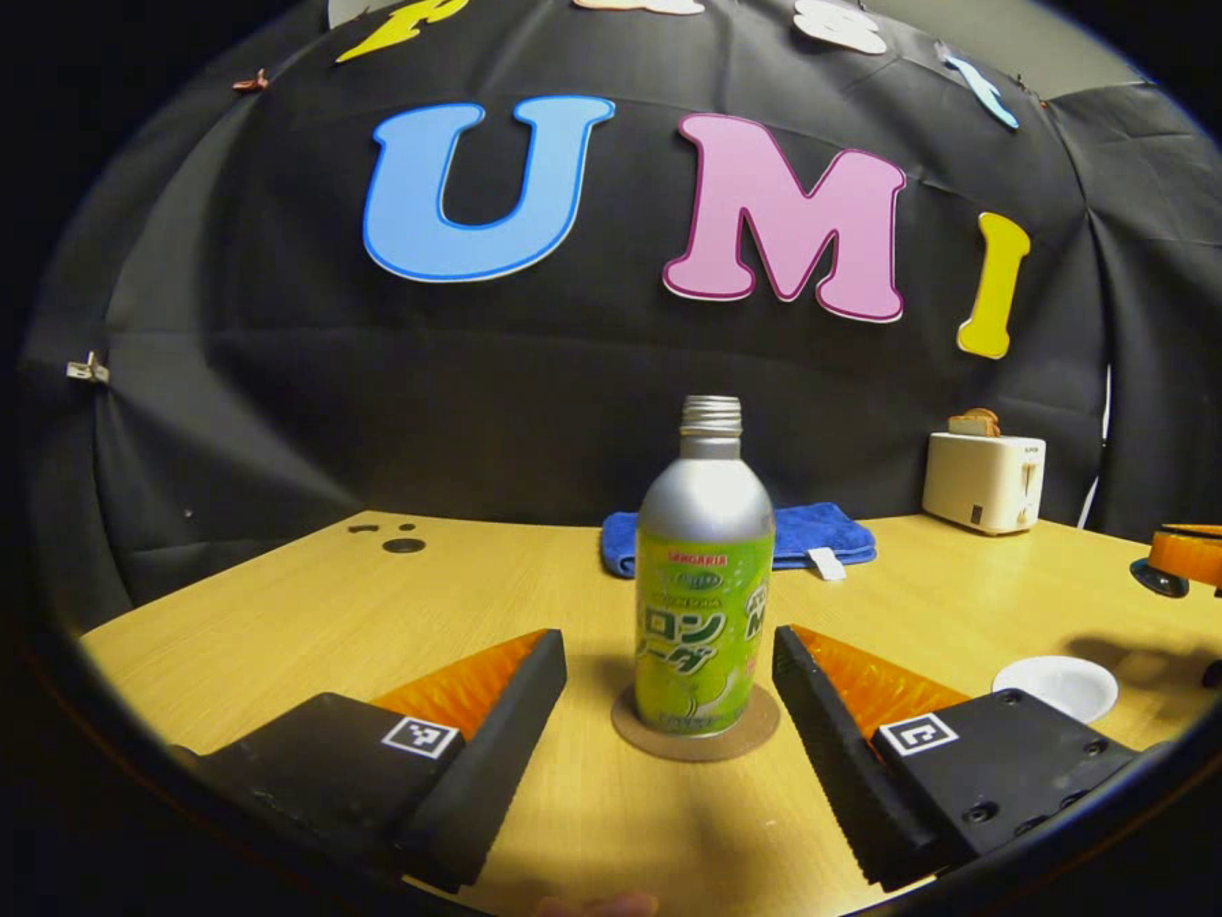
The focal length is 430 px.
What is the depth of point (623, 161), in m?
0.39
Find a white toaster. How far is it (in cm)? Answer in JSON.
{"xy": [984, 482], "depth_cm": 50.5}
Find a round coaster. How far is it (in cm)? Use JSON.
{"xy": [697, 741], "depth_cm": 16.2}
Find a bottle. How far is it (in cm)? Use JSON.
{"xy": [704, 577], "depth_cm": 15.5}
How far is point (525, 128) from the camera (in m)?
0.36
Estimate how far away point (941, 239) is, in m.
0.50
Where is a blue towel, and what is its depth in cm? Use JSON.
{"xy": [806, 536], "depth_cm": 46.8}
